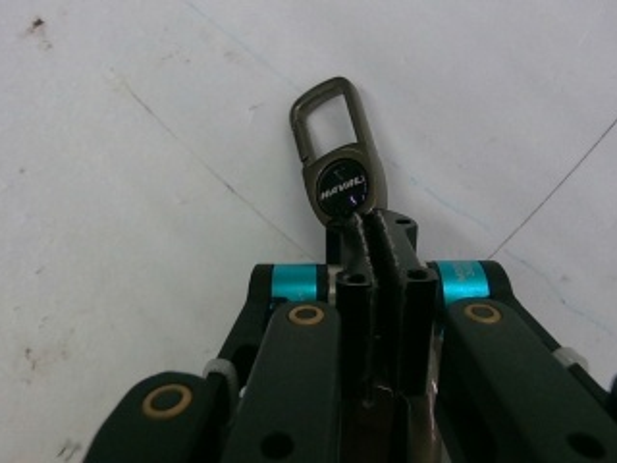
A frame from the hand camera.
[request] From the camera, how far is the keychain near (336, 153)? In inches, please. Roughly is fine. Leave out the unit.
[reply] 4
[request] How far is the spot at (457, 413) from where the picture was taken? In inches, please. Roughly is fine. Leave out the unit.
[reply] 3
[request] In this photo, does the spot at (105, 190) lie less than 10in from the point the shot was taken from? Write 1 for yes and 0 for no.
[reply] 1
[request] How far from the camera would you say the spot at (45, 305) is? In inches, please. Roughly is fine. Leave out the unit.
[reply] 6
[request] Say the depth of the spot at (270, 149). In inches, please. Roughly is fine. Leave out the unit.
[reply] 5
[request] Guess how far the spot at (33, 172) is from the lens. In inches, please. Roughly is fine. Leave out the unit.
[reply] 6
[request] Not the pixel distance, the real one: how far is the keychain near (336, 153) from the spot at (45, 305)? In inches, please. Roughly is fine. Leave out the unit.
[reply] 4
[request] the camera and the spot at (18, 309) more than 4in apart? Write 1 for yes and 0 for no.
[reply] 1
